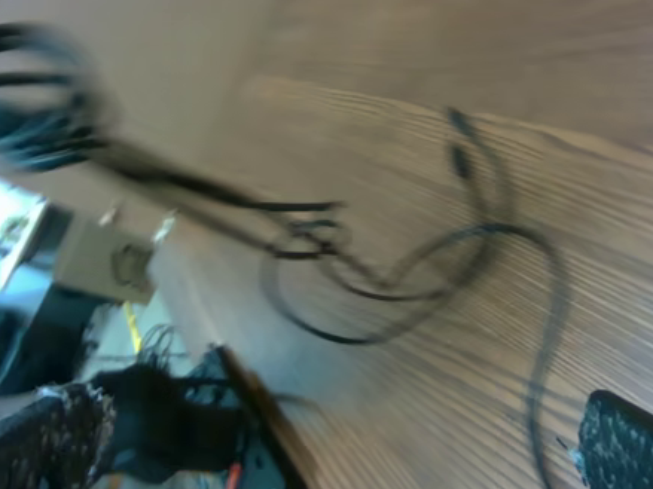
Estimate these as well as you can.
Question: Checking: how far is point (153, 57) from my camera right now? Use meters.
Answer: 0.857

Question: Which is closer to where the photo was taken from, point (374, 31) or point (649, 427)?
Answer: point (649, 427)

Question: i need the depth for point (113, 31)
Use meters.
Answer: 0.815

